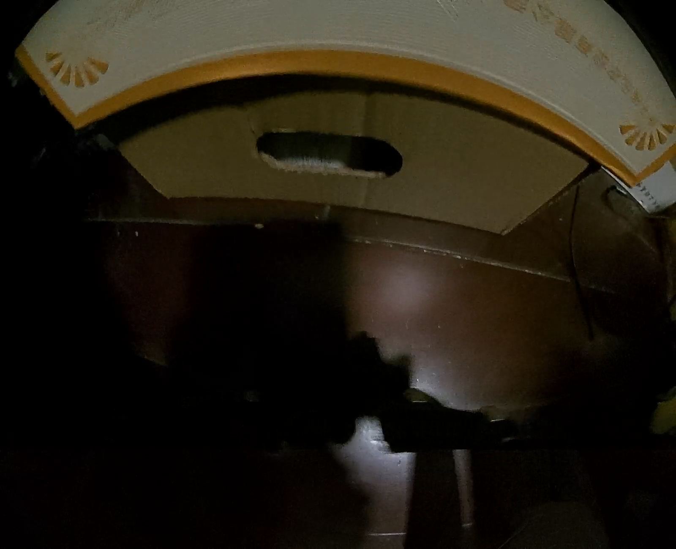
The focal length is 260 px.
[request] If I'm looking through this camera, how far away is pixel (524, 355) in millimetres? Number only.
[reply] 111
